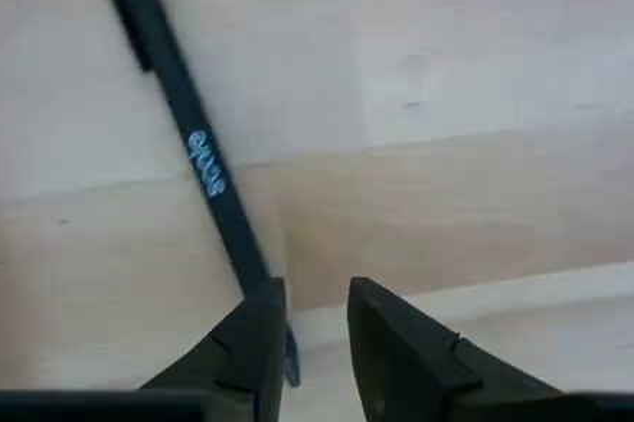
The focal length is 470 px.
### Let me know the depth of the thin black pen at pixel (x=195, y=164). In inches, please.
5.4 in

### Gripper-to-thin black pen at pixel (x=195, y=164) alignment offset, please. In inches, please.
left by 1.3 in, up by 1.0 in

